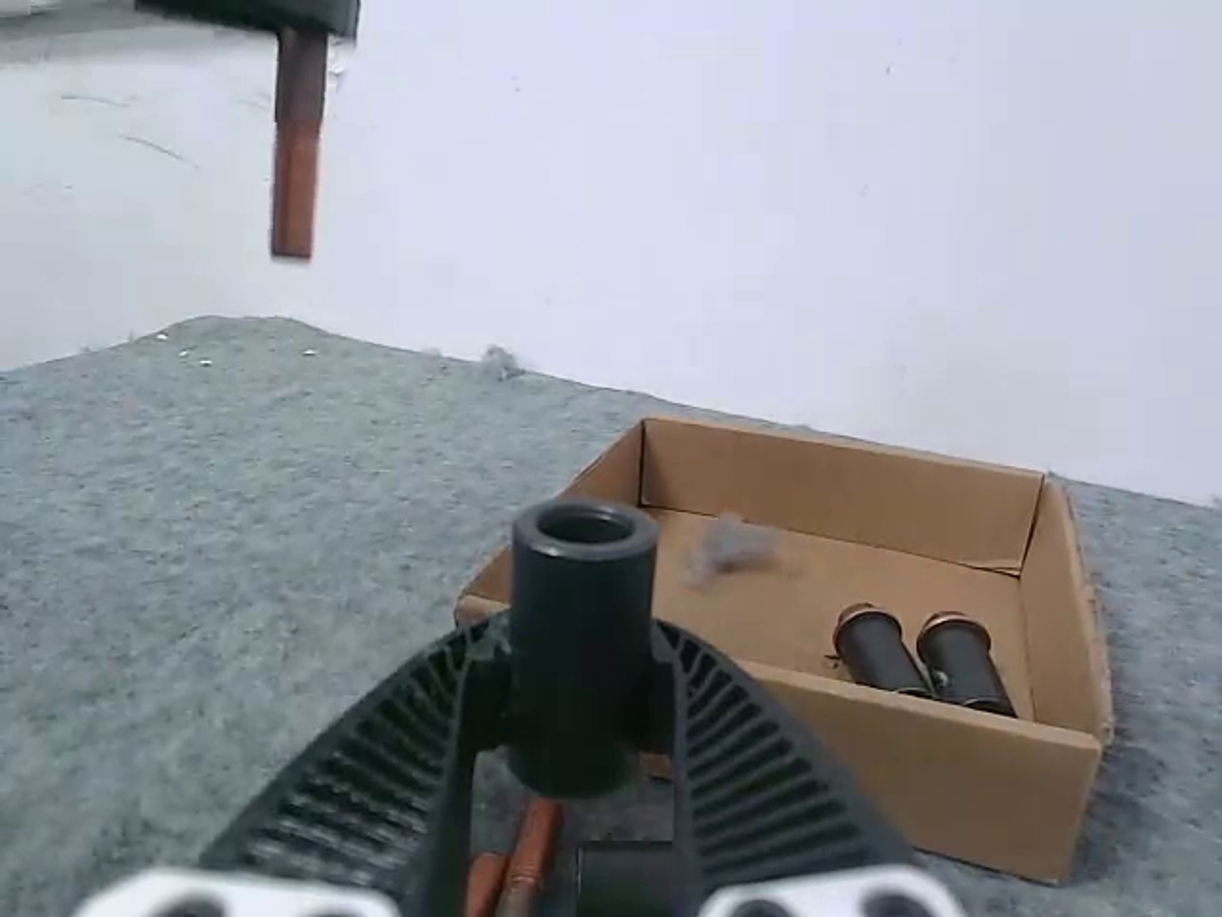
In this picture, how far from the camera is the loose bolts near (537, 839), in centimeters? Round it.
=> 20 cm
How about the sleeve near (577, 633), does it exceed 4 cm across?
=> no
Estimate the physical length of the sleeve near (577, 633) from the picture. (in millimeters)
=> 38 mm
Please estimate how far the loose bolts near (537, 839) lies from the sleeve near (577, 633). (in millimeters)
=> 119 mm
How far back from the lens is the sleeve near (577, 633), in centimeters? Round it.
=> 11 cm
